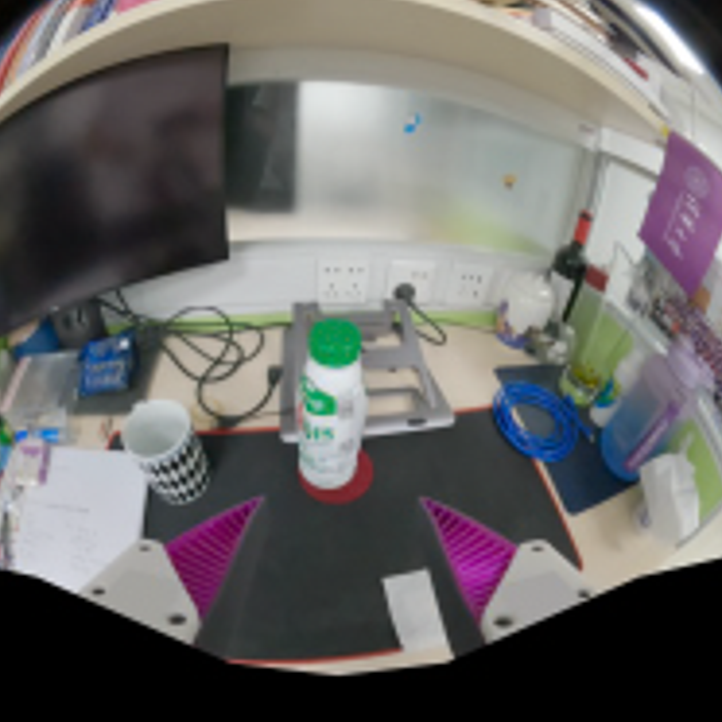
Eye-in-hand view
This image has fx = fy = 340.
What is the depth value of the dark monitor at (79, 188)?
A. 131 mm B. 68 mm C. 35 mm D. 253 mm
D.
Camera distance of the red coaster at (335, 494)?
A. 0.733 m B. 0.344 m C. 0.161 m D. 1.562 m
B.
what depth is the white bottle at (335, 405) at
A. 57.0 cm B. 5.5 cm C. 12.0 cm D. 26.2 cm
D.
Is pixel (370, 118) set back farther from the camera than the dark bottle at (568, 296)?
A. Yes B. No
B.
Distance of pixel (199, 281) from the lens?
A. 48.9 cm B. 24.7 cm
A.
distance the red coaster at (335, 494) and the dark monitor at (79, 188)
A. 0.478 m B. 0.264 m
A.
